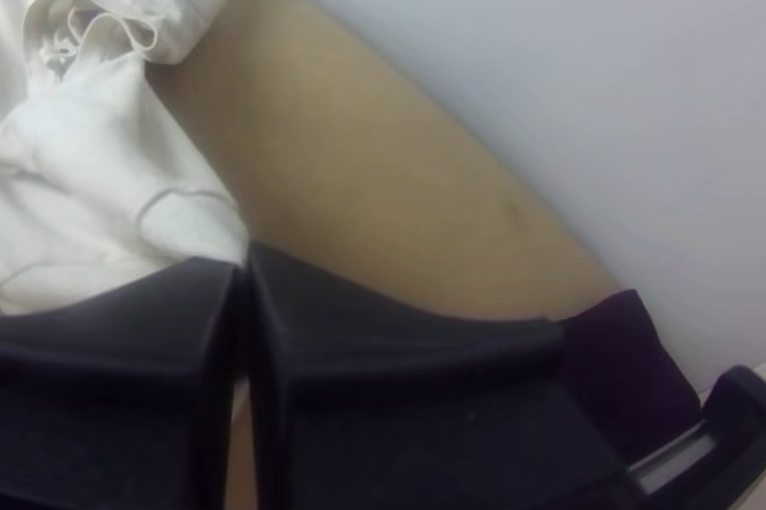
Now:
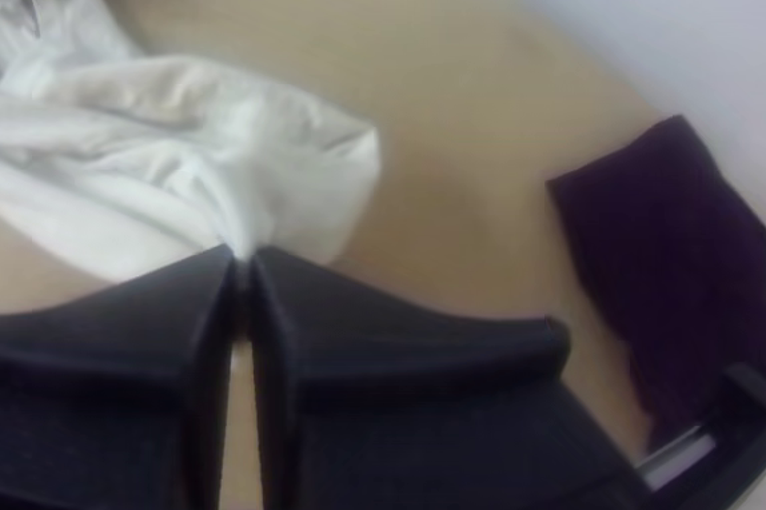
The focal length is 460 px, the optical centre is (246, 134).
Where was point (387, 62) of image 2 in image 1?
[406, 217]
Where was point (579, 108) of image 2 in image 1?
[551, 275]
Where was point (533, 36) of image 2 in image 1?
[524, 208]
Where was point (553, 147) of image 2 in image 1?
[523, 306]
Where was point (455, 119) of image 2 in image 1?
[451, 274]
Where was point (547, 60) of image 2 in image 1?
[532, 231]
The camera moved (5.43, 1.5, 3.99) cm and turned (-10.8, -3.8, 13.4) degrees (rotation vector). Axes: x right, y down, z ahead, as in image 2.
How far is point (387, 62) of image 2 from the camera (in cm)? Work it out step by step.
Same point in image 1: (406, 217)
Lens distortion: too large to triangulate
Estimated depth ≈ 27.1 cm
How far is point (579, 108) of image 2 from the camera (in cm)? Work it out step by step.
Same point in image 1: (551, 275)
Lens distortion: too large to triangulate
Estimated depth ≈ 27.4 cm
